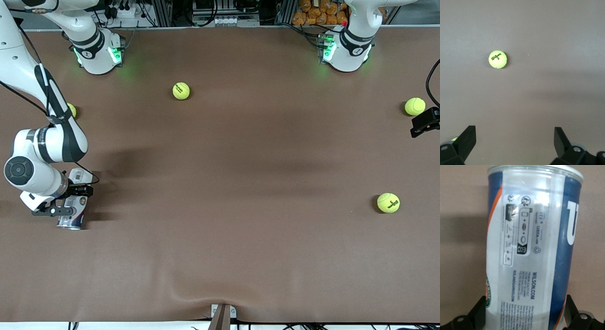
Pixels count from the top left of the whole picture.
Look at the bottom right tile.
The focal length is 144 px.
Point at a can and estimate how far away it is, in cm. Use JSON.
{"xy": [532, 250], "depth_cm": 9.3}
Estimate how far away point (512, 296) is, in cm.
10.2
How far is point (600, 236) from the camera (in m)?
0.165
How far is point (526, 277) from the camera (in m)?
0.096
